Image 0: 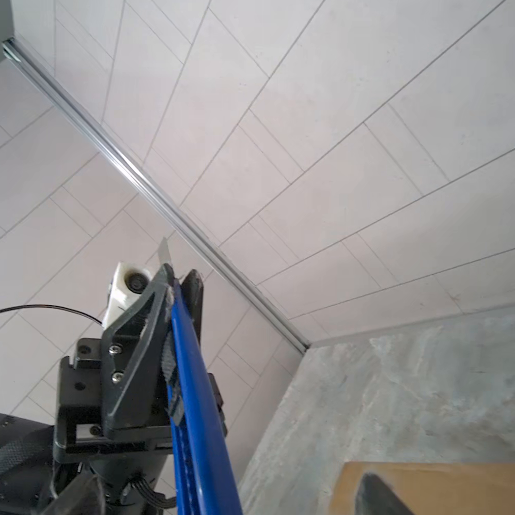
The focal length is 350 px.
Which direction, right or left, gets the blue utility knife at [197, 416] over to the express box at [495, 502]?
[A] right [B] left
A
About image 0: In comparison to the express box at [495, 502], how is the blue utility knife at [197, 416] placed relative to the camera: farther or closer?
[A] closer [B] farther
A
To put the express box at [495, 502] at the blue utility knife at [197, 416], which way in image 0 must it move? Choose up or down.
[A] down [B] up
B
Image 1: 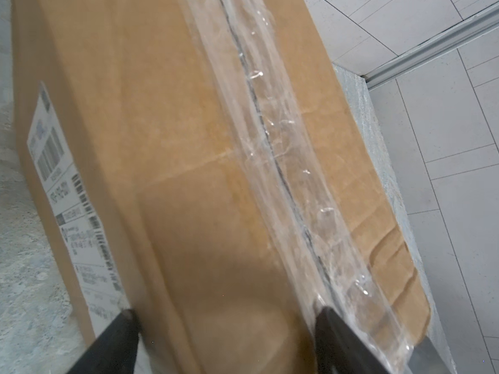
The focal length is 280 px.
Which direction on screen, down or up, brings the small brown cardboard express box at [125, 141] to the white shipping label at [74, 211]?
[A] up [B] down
B
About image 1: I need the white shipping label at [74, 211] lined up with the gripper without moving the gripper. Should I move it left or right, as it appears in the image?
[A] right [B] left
A
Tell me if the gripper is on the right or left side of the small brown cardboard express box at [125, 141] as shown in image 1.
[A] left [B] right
B
